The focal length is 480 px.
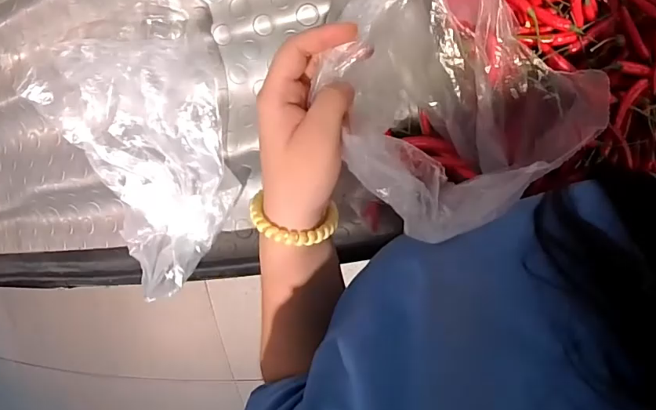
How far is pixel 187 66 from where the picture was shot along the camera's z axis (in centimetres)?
44.3

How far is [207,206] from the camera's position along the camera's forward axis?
1.621 feet

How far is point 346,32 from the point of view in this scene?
0.904ft

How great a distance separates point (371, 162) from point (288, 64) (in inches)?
2.97

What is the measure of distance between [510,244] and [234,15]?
332mm

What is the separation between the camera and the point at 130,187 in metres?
0.531

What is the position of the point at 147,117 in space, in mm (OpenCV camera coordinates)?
(-186, -76, 462)

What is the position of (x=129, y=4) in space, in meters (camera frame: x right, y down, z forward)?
(-0.221, -0.189, 0.449)

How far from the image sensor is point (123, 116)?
49.4 centimetres

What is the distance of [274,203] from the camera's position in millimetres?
303

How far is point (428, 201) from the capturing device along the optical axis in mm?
283

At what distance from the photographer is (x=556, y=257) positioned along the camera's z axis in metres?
0.229

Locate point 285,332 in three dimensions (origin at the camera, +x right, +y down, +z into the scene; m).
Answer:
(-0.038, 0.102, 0.376)

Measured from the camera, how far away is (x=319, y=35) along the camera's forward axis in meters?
0.278
